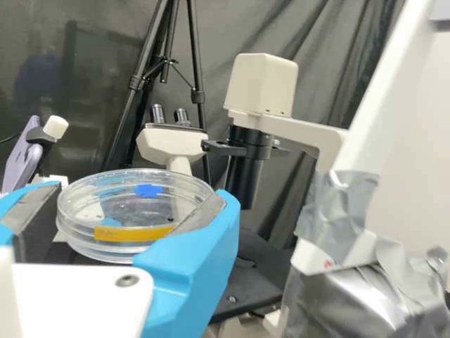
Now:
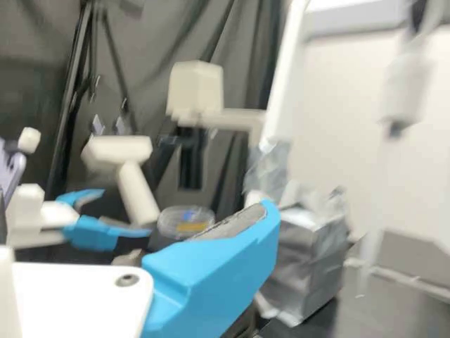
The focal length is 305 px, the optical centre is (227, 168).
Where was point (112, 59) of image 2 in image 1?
[188, 42]
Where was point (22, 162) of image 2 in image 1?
[38, 152]
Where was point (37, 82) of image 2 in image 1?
[113, 59]
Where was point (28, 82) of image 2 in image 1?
[104, 58]
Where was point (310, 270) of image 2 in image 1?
out of view
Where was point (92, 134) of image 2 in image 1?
[148, 121]
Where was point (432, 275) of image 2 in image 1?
out of view
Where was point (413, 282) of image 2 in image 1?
out of view
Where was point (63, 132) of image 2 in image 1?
[127, 114]
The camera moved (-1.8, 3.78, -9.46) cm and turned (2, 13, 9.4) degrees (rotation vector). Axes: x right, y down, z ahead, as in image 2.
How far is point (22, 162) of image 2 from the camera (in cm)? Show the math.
Same point in image 1: (38, 152)
Lens distortion: small
Without the rotation = (38, 152) rotated by (-2, -13, -9.4) degrees = (-75, 204)
Shift in x = -75 - 22 = -97 px
Pixels from centre = -75 - 227 = -302 px
Depth = (focal length * move right - pixels from centre * move ahead) / shift = (305 * (-1.8) - (-302) * (-9.46)) / (-97) = (-549 - 2856.92) / (-97) = -3405.92 / (-97) = 35.1 cm
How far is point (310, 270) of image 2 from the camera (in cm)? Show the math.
Same point in image 1: out of view, so can't triangulate
Estimated depth ~ 35.0 cm
